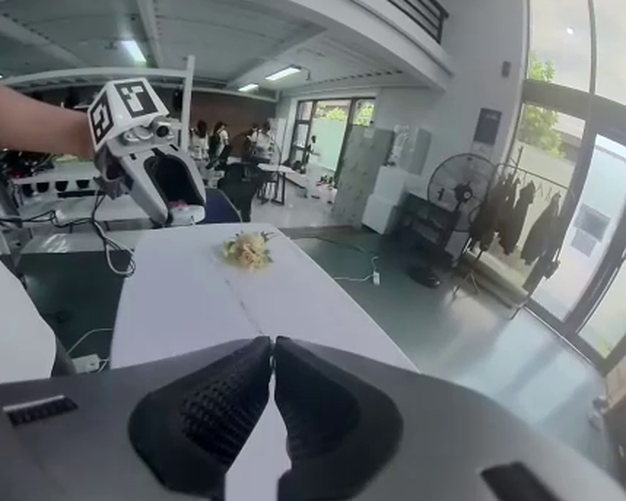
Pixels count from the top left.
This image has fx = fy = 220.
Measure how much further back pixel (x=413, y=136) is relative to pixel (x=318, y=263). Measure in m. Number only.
0.60
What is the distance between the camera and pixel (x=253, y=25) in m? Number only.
2.04
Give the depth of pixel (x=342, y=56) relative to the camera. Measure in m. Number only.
2.89
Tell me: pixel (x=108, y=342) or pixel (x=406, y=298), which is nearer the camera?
pixel (x=108, y=342)
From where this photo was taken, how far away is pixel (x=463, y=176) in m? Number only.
2.84
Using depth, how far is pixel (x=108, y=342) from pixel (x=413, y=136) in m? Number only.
4.16
